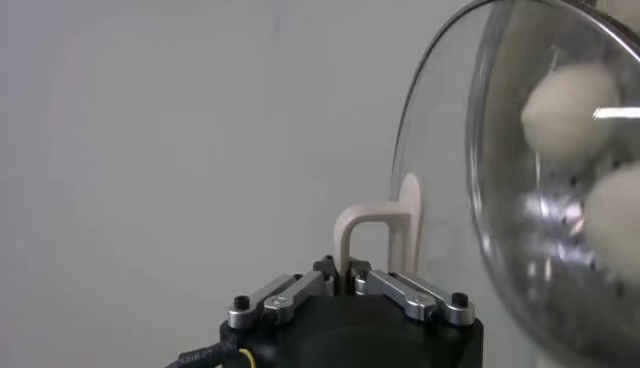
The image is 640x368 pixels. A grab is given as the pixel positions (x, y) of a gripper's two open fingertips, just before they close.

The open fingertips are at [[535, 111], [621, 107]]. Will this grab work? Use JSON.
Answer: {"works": true}

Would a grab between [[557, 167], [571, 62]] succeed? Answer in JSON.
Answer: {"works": true}

